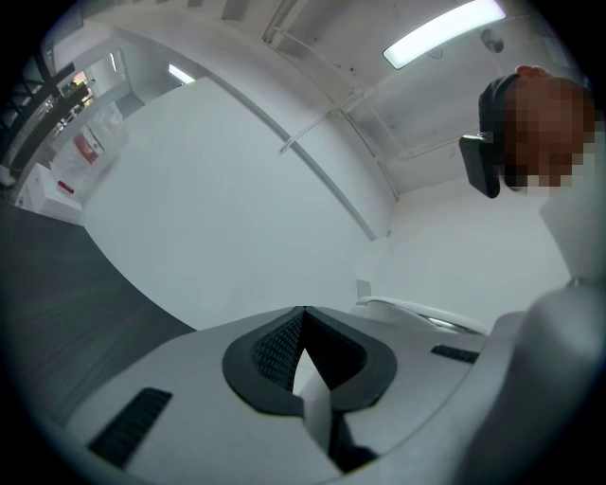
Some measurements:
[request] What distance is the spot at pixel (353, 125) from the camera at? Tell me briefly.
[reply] The depth is 55.3 in.
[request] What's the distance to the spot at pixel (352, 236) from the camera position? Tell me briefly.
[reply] Roughly 50.4 in.
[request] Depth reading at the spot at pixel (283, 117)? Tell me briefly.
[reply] Maybe 37.0 in.
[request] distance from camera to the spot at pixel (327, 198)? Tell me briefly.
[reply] I'd estimate 45.3 in.
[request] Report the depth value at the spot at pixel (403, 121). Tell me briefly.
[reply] Close to 48.2 in.
